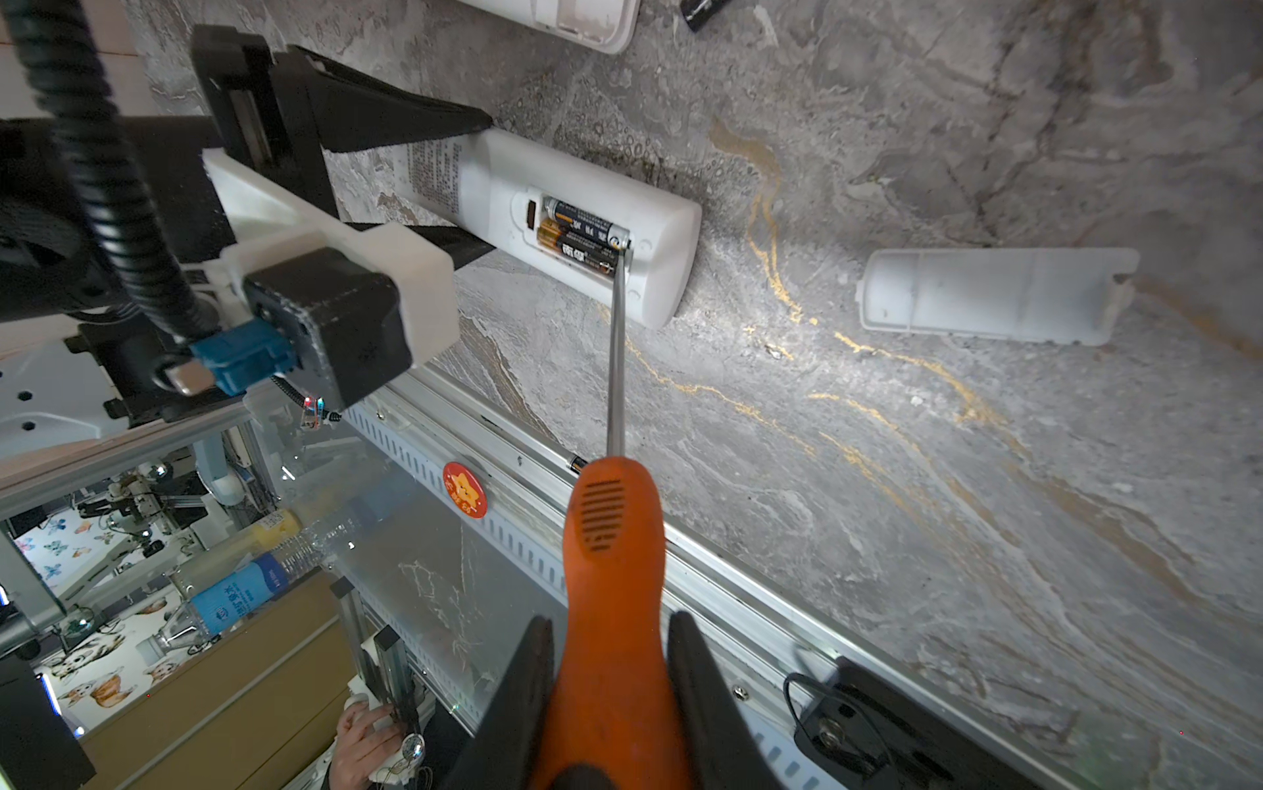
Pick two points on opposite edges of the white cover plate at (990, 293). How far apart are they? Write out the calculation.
Actual size ≈ 2.5 cm
Opposite edges: (997, 248), (997, 339)
Size in the image = 339 − 248 = 91 px
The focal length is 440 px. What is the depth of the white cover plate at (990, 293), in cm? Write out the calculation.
Distance from the camera = focal length × actual size / size in the image = 440 × 2.5 / 91 = 12.1 cm
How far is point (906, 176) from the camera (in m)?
0.13
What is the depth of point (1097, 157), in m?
0.11
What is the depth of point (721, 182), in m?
0.17
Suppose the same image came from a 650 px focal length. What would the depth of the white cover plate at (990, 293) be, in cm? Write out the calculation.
Distance from the camera = focal length × actual size / size in the image = 650 × 2.5 / 91 = 17.9 cm
